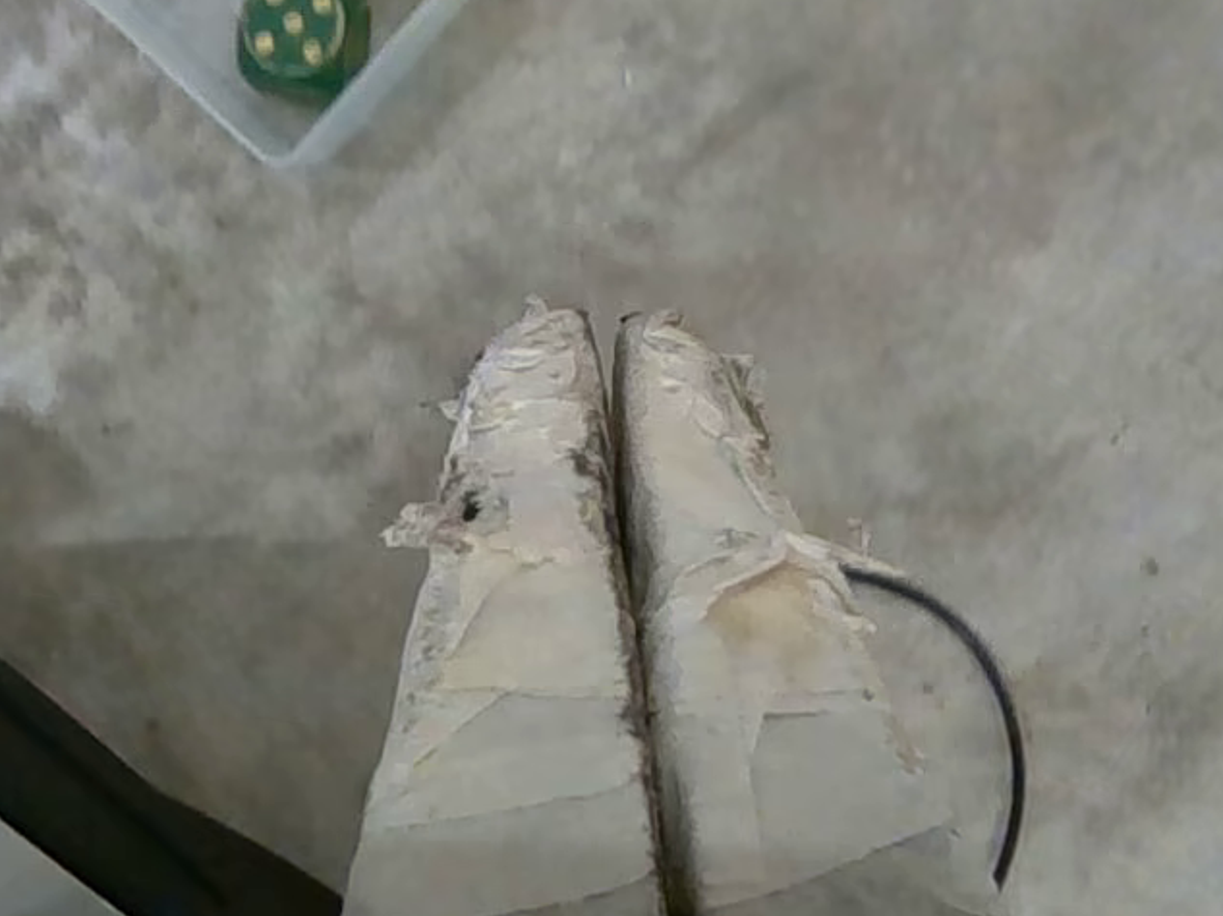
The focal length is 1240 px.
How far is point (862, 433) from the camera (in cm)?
58.7
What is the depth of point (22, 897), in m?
0.364
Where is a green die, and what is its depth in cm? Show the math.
Position in the image: (298, 33)
Edges: (240, 17), (367, 50)
Apparent span = √((367 - 240)² + (50 - 17)²) = 131 px
Real span ≈ 5.7 cm
Distance from the camera = focal length · real span / apparent span = 1240 · 5.7 / 131 = 54.0 cm
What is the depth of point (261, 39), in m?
0.548
